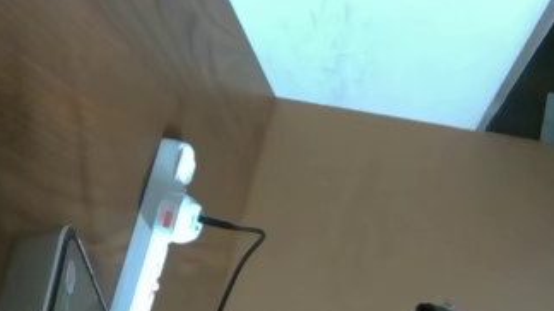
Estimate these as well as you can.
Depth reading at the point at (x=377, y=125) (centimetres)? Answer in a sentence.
It's 101.3 centimetres away.
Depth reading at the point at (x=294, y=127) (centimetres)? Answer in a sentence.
It's 104.2 centimetres away.
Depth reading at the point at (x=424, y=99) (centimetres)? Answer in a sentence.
It's 91.4 centimetres away.
